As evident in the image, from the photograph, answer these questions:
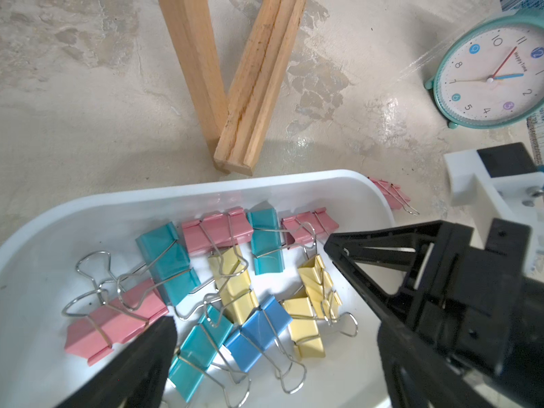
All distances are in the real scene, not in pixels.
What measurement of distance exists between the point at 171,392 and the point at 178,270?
3.14 inches

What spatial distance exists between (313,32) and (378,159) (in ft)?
0.521

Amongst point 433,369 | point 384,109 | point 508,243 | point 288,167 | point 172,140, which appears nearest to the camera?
point 433,369

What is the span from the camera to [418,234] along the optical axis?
0.140 metres

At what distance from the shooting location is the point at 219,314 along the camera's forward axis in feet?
0.582

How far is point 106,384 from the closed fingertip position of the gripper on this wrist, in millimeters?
58

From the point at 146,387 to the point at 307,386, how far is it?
0.520 feet

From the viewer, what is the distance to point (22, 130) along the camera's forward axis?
15.8 cm

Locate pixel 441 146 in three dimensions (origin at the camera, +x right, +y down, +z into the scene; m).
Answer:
(0.246, -0.079, 0.320)

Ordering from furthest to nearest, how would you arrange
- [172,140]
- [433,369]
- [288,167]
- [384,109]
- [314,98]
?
[384,109] → [314,98] → [288,167] → [172,140] → [433,369]

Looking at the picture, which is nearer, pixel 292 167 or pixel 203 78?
pixel 203 78

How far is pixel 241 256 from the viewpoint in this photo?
0.183 m

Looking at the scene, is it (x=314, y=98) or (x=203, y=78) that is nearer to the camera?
(x=203, y=78)

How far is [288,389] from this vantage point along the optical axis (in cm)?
19.5

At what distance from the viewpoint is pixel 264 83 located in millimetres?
166

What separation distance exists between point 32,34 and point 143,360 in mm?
225

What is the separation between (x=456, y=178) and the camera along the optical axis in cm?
15.5

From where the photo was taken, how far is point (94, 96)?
0.572 ft

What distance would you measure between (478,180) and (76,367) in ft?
0.947

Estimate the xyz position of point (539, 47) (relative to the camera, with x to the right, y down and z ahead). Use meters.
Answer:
(0.283, -0.155, 0.226)

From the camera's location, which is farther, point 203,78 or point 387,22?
point 387,22

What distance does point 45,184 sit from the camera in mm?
159

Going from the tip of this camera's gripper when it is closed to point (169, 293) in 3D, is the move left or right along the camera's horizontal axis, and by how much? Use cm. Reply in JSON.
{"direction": "left", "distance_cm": 7.4}

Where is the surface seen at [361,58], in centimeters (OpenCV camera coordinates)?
(11.5, -17.4, 28.3)

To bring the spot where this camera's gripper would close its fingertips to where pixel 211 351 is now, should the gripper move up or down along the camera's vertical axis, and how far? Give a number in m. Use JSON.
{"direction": "down", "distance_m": 0.050}

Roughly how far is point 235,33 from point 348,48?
0.473 ft

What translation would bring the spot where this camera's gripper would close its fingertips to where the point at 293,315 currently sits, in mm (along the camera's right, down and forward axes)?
(15, 41, 102)
